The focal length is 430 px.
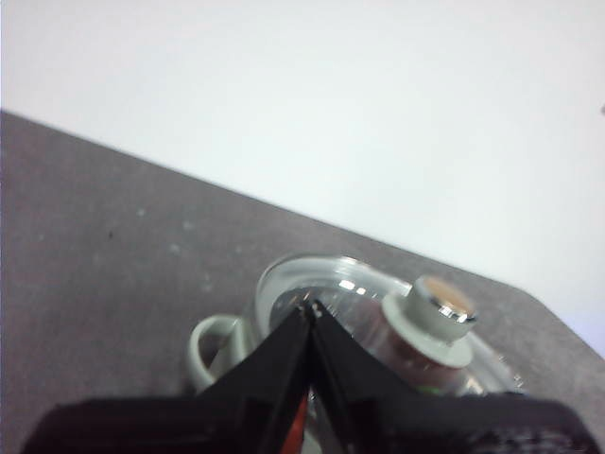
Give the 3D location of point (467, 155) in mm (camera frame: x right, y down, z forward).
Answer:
(332, -151, 905)

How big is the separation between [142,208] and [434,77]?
0.568 metres

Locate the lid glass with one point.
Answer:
[416, 350]

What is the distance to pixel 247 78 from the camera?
0.725 m

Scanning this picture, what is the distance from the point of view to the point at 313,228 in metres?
0.843

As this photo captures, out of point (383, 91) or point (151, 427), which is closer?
point (151, 427)

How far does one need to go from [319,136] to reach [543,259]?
0.697 meters

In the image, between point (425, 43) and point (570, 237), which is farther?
point (570, 237)

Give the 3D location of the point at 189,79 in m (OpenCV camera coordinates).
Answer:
(-0.195, -0.241, 0.702)

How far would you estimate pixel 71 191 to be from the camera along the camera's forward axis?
0.554 meters

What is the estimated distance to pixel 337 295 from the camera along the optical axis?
0.391m

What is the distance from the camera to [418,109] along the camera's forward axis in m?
0.829

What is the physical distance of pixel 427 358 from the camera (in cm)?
26.6

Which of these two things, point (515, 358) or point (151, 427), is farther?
point (515, 358)

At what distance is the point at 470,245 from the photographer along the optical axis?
3.385 ft

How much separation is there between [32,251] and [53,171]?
0.190 m

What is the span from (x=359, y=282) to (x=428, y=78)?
0.549 meters

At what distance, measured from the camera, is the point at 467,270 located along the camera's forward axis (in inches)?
41.86
